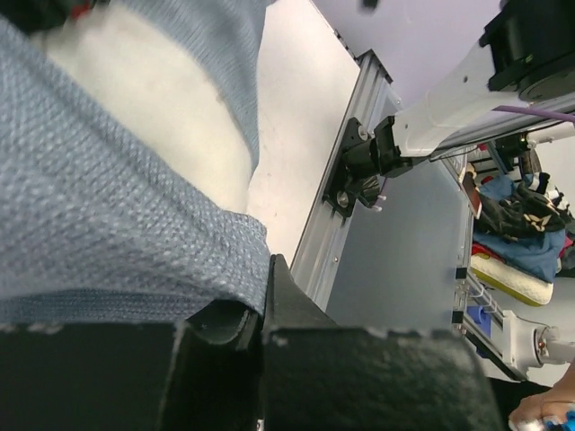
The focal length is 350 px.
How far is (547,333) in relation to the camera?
958mm

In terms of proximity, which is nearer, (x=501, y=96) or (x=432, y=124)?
(x=501, y=96)

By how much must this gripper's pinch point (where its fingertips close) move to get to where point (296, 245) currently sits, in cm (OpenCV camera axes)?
(1.6, 2.2, 37.2)

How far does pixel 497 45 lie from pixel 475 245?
1.128 meters

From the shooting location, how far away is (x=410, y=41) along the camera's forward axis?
734 millimetres

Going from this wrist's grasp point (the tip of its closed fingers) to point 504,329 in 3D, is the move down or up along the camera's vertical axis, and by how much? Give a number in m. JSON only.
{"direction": "down", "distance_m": 0.295}

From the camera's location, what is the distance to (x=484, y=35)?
0.338 metres

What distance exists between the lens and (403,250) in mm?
735

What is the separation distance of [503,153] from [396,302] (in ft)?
3.615

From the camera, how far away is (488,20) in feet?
2.147

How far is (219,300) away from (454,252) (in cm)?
93.3

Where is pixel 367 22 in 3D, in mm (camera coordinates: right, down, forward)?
(160, -406, 727)

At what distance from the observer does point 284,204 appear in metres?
0.518

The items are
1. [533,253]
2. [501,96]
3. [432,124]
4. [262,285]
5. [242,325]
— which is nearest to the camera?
[242,325]

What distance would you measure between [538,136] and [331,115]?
3.738 ft

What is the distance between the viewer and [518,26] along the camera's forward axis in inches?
11.87

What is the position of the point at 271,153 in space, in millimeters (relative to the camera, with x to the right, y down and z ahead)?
(-26, -95, 518)

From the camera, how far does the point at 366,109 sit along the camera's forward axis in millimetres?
721

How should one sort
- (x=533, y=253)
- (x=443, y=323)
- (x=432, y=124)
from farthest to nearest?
(x=533, y=253)
(x=443, y=323)
(x=432, y=124)

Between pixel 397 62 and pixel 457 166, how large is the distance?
407 mm

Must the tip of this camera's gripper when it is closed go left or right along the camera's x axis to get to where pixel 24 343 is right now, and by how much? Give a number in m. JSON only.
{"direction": "left", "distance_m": 0.019}

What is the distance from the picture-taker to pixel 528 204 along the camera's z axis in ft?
4.335

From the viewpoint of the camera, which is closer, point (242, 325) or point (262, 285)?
point (242, 325)

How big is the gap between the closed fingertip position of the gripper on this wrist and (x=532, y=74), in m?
0.297

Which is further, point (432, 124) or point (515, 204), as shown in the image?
point (515, 204)

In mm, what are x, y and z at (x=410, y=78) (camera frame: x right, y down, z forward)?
(274, -319, 799)

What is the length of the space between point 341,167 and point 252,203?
8.08 inches
